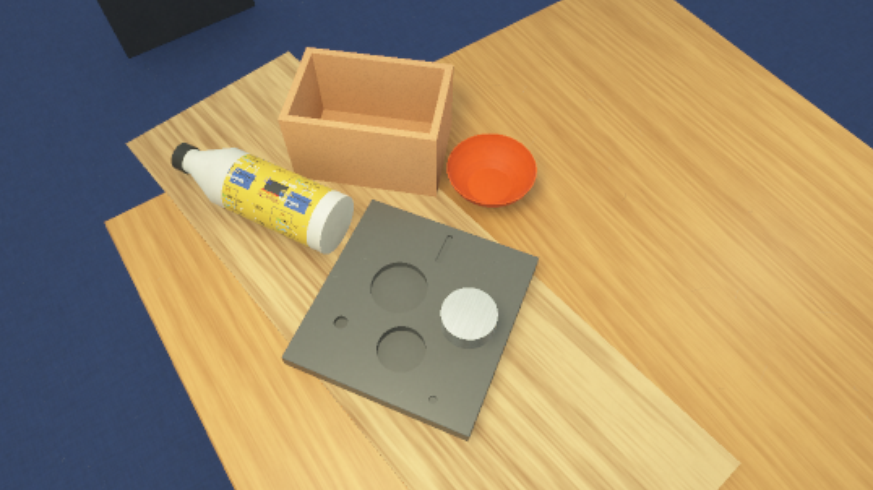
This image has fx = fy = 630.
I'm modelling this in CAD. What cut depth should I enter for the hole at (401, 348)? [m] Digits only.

0.010

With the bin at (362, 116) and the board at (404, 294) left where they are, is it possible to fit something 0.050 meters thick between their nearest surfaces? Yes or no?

no

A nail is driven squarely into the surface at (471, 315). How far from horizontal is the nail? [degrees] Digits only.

90

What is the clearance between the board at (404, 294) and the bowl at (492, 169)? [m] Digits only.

0.030

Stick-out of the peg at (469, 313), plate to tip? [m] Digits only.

0.021

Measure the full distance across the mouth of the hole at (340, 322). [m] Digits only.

0.013

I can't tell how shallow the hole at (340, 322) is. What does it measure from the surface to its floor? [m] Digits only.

0.006

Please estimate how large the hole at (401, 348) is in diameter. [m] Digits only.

0.045

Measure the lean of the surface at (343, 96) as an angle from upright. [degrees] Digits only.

0

